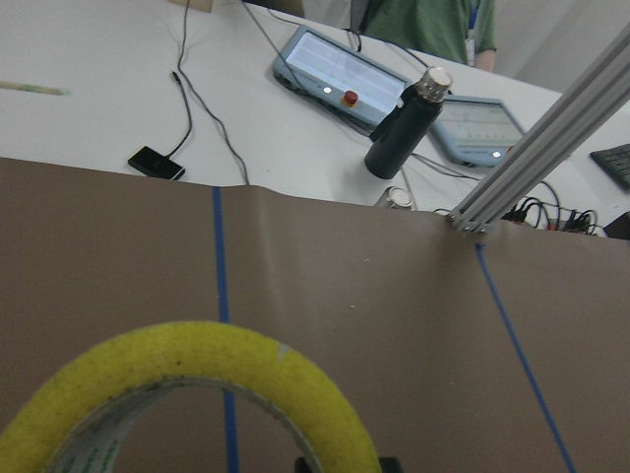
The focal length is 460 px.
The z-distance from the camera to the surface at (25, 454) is 12 cm.
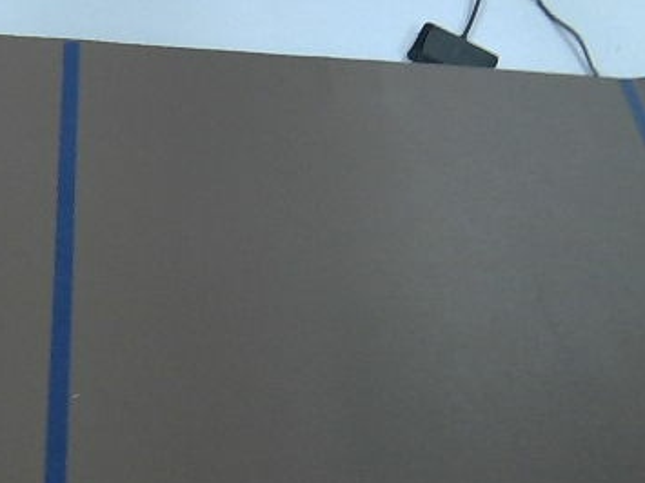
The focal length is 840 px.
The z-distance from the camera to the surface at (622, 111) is 62 cm.
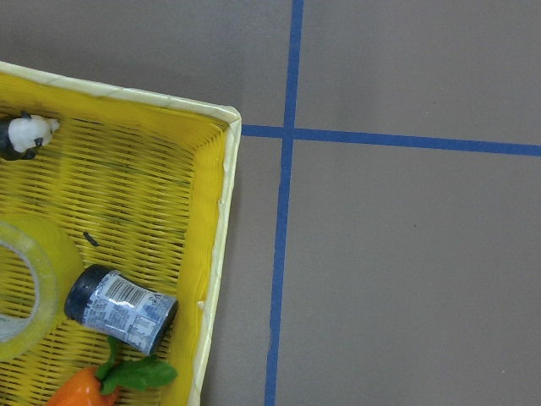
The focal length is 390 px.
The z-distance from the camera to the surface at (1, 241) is 30 cm.
